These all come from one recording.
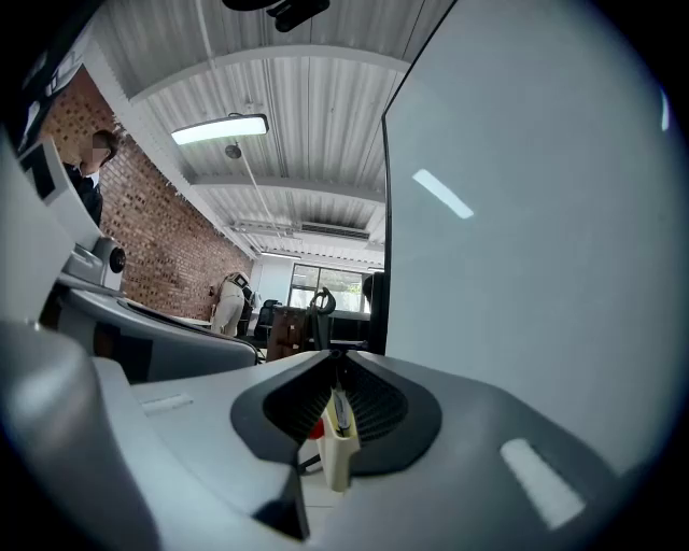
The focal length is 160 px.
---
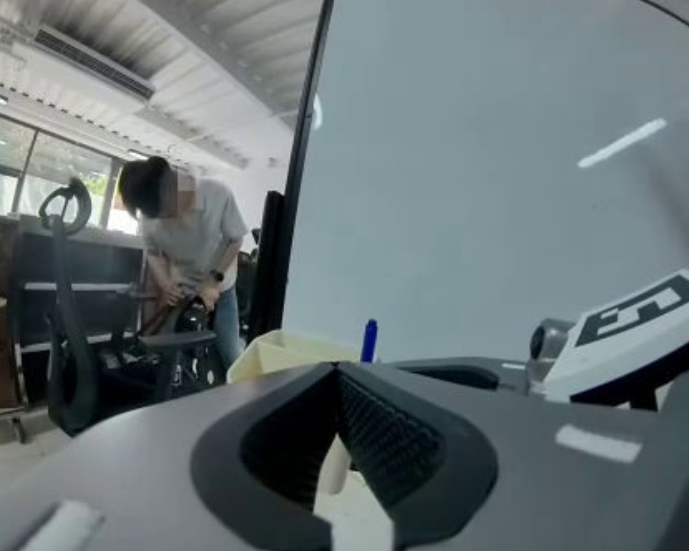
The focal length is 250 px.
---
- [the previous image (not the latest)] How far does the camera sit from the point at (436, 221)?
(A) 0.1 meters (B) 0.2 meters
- B
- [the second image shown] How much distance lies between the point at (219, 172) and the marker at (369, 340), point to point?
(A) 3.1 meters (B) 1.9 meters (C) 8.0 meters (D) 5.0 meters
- D
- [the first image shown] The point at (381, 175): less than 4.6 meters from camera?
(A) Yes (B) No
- A
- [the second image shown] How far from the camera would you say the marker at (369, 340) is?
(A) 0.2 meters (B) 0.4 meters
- A
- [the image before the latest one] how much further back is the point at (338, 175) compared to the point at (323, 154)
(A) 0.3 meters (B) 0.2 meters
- A
